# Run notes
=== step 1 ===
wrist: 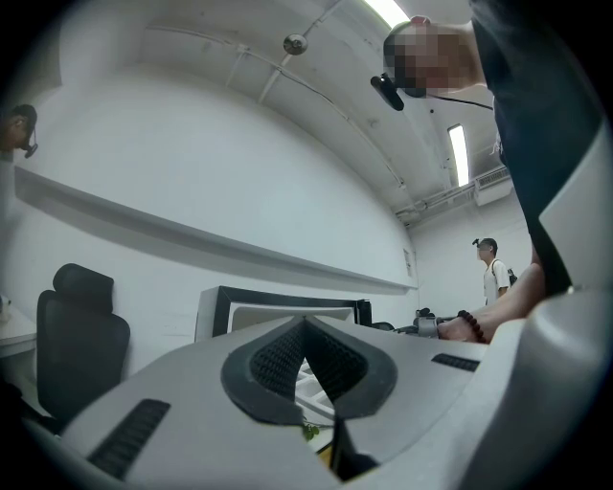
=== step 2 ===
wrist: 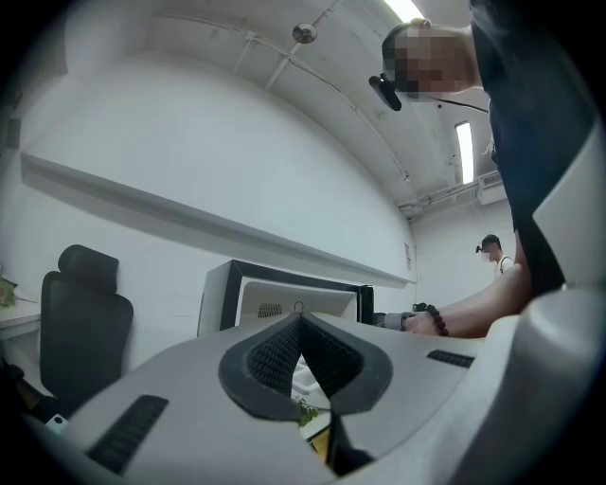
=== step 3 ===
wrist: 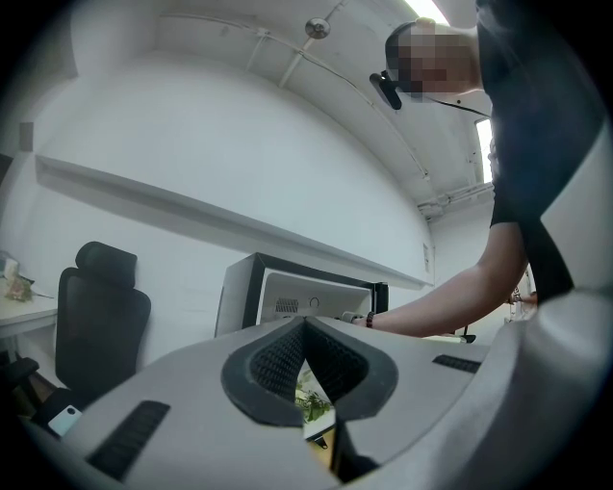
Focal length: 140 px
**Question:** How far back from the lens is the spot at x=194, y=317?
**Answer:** around 0.59 m

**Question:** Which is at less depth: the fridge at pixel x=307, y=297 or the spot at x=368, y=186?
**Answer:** the fridge at pixel x=307, y=297

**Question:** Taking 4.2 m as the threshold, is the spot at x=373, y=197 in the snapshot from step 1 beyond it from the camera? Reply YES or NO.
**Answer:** NO

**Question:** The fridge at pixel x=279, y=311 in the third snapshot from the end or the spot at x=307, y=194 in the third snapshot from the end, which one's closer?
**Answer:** the fridge at pixel x=279, y=311 in the third snapshot from the end

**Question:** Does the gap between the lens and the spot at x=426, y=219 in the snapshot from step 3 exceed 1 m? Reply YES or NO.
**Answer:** YES

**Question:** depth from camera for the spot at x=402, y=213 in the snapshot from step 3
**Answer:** around 1.97 m

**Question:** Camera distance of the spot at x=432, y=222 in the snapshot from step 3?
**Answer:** around 2.81 m

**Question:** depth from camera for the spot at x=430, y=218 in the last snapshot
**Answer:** around 2.80 m

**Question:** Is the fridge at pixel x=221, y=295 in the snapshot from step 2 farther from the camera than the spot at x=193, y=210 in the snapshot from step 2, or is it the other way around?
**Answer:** the spot at x=193, y=210 in the snapshot from step 2

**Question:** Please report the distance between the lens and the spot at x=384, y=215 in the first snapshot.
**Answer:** around 2.30 m

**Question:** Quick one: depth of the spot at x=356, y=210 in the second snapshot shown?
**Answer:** around 1.51 m

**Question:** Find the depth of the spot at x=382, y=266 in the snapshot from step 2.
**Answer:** around 1.60 m

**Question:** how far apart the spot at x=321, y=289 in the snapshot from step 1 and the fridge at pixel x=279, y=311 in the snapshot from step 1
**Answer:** around 0.91 m

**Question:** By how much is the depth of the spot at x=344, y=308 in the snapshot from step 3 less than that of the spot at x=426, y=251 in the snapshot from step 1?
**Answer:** 2.16 m

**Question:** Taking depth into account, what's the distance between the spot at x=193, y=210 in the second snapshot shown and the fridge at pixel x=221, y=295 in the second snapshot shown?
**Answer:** around 0.65 m

